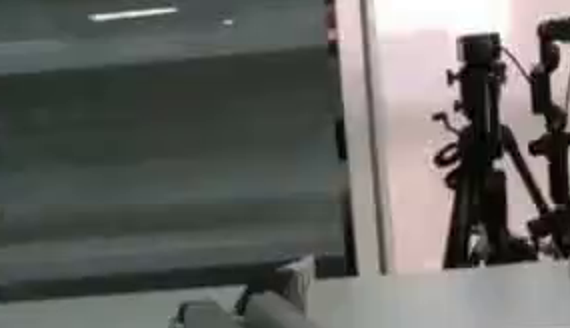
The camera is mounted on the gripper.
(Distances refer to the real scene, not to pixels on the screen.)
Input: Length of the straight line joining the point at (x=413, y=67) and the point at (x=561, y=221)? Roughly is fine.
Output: about 2 feet
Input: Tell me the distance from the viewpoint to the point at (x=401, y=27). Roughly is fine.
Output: about 5 feet
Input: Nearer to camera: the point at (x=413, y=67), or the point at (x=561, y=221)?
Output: the point at (x=561, y=221)
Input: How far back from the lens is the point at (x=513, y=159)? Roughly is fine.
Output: about 4 feet
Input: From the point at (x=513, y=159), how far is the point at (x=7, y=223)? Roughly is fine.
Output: about 4 feet
